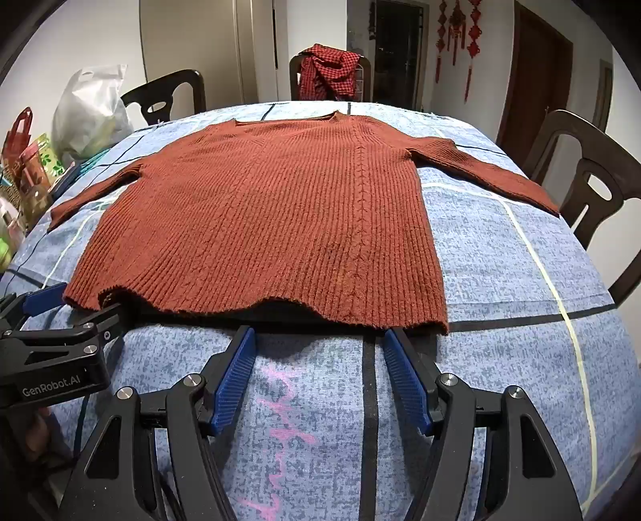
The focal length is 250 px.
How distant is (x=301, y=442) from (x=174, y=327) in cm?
9.2

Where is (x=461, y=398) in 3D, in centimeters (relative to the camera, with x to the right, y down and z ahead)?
(4.7, 4.3, 6.4)

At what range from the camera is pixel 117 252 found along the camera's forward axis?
0.156 metres

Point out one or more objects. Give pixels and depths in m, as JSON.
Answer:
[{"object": "tablecloth", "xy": [521, 281], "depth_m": 0.141}]

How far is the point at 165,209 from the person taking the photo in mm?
192

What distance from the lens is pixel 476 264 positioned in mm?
152

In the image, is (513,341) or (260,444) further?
(513,341)

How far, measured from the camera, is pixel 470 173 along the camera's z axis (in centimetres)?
22.9

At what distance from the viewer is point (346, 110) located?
395 mm

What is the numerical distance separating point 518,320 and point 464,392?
0.318 ft

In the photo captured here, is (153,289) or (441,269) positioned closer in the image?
(153,289)

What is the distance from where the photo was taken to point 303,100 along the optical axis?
3.083 ft

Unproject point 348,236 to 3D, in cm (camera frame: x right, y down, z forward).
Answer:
(1.9, -2.2, 16.2)

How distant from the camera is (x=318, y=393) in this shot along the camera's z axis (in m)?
0.104

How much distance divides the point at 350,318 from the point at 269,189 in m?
0.136

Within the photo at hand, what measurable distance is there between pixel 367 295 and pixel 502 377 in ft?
0.305

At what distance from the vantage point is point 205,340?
0.119 m

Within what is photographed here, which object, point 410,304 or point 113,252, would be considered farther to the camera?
point 113,252
